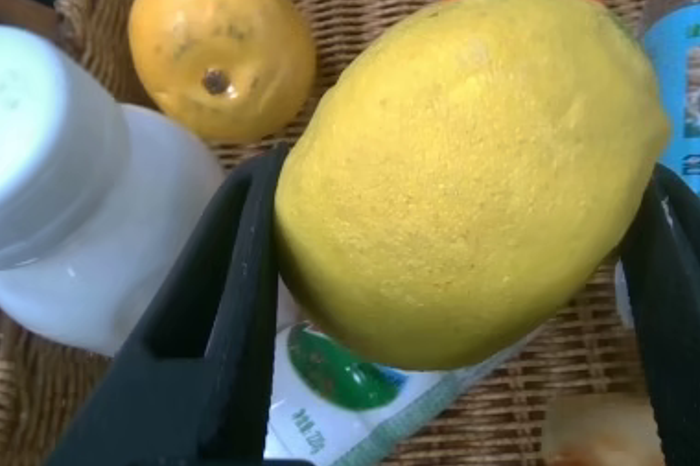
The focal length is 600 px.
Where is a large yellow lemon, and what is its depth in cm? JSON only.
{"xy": [463, 177], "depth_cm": 9.7}
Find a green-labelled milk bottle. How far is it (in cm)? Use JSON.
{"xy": [354, 396], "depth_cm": 17.2}
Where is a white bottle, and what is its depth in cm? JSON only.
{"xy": [23, 177], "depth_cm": 9.2}
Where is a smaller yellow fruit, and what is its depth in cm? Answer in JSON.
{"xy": [220, 43], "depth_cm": 21.4}
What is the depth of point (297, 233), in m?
0.11
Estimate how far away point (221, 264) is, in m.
0.11
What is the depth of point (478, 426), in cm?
21.2
